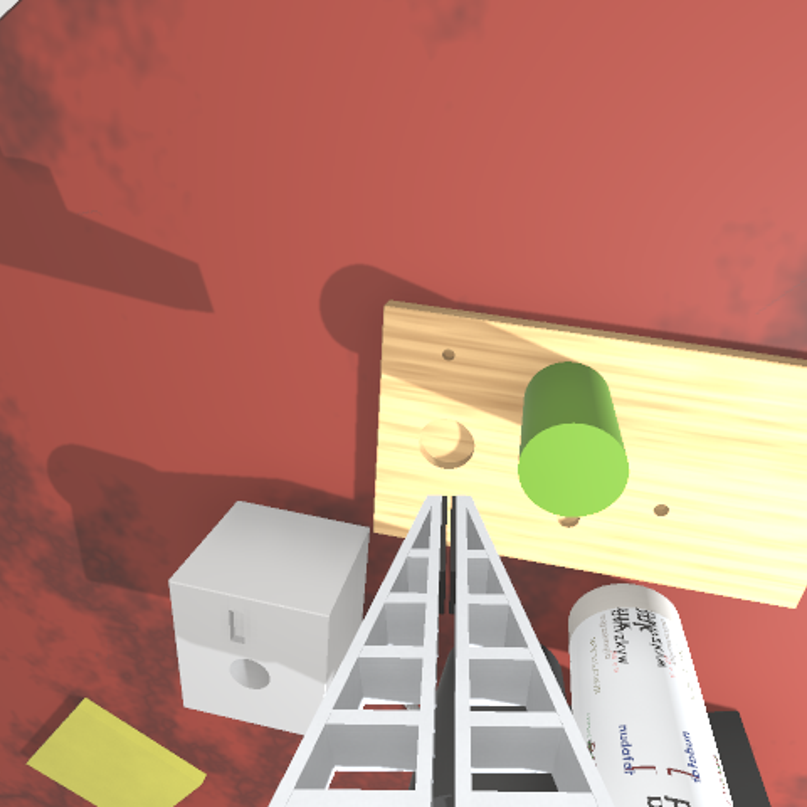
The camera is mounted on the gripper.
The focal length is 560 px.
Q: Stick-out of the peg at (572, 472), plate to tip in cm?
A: 5.1 centimeters
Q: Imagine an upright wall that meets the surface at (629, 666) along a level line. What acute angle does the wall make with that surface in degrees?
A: 0 degrees
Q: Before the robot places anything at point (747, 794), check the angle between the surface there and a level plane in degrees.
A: 90 degrees
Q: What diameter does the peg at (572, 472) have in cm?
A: 3.3 centimeters
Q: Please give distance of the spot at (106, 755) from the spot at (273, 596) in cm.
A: 26.9 centimeters
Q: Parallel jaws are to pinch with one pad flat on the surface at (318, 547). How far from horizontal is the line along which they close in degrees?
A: 0 degrees
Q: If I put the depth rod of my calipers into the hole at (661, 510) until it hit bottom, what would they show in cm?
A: 0.4 centimeters
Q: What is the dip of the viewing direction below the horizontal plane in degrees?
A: 62 degrees
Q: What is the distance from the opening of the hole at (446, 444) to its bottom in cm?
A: 0.5 centimeters
